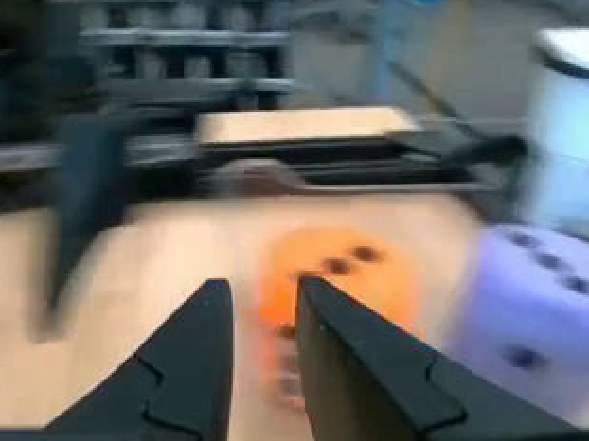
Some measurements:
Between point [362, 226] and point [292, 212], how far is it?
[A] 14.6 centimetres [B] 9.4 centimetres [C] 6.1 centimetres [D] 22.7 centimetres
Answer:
C
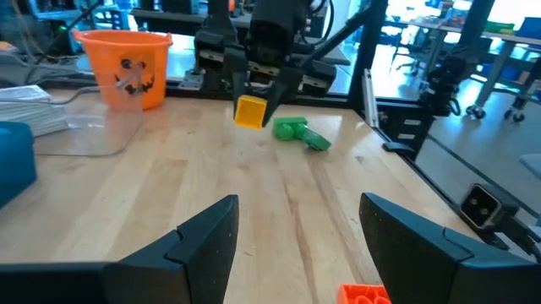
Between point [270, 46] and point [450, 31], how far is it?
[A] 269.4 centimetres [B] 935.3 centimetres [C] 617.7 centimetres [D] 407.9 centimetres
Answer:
D
